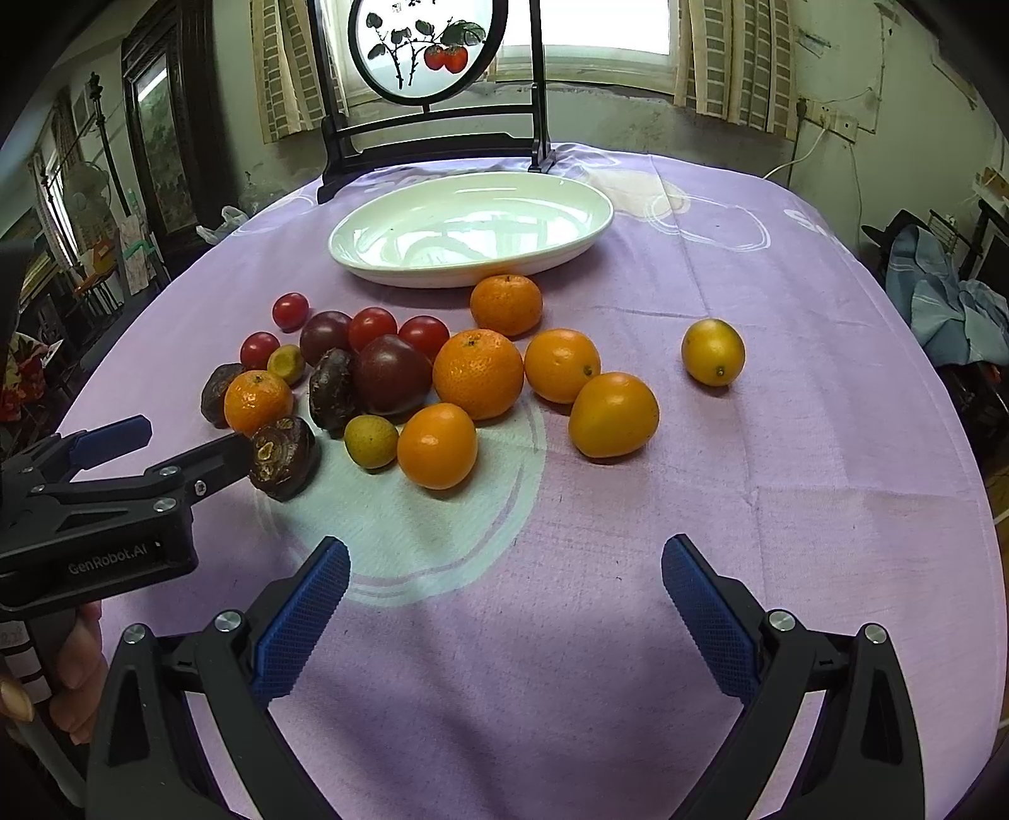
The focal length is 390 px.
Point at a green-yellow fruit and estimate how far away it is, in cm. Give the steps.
Position in the image: (369, 436)
Edge pixels: (370, 415), (370, 469)
Size in the image = 469 − 415 = 54 px
Physical size ≈ 2.5 cm
Depth = focal length × physical size / size in the image = 390 × 2.5 / 54 = 18.1 cm
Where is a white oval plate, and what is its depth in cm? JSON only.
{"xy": [449, 231], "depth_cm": 33.5}
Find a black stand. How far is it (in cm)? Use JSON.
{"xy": [348, 163], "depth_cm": 50.5}
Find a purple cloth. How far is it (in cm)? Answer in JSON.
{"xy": [506, 658], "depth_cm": 12.5}
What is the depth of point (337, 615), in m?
0.136
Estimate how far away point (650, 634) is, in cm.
12.6
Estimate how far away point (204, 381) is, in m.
0.237
